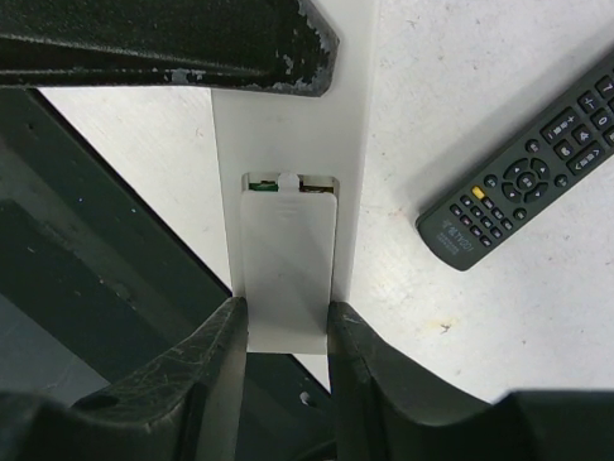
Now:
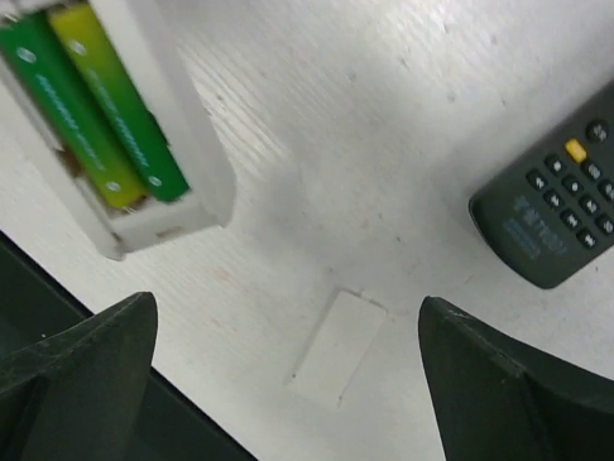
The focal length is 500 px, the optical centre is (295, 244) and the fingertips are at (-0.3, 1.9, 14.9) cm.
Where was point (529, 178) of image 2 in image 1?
[451, 209]
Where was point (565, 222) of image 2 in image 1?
[472, 233]
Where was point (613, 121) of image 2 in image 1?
[499, 175]
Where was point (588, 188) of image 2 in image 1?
[485, 213]
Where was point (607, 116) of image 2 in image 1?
[496, 172]
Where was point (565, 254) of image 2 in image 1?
[473, 250]
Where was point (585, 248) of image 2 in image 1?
[484, 246]
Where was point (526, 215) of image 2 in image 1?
[449, 230]
